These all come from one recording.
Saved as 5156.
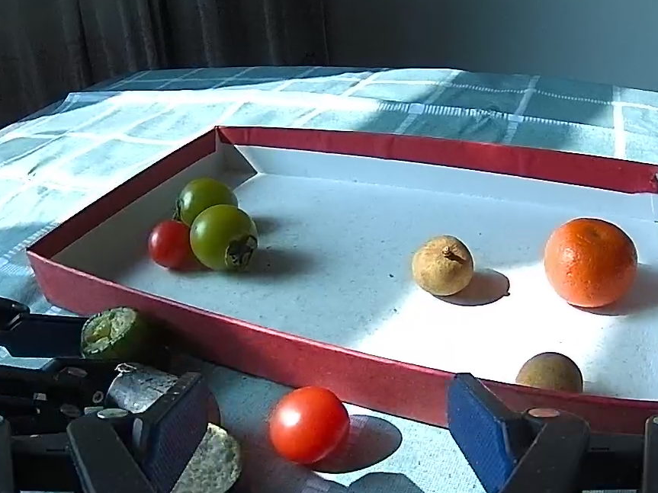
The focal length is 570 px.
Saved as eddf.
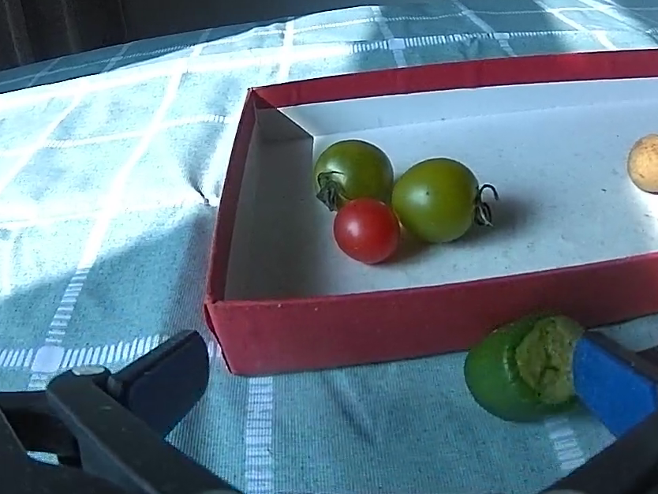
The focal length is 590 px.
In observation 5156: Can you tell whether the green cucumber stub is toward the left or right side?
Left.
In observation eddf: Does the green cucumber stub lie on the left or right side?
Right.
